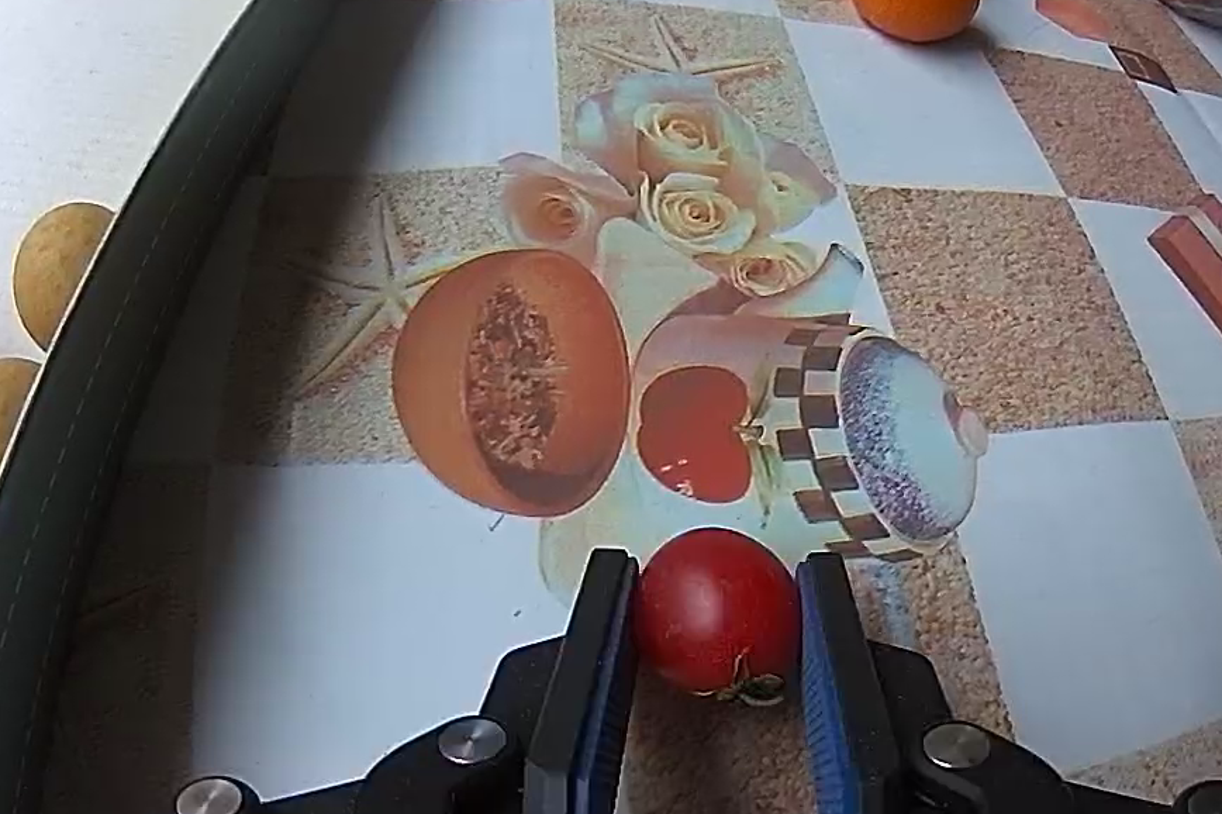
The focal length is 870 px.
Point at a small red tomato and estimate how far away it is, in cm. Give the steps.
Position in the image: (713, 603)
Endpoints: (706, 694), (729, 531)
Size in the image = √((729 - 706)² + (694 - 531)²) = 165 px
True size ≈ 2.3 cm
Distance = focal length · true size / size in the image = 870 · 2.3 / 165 = 12.1 cm
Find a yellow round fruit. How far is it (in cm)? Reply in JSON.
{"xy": [57, 254], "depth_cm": 10.9}
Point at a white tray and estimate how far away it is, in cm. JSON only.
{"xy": [9, 26], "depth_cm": 16.4}
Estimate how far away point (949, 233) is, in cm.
19.5
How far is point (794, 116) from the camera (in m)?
0.206
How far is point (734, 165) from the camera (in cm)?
19.1
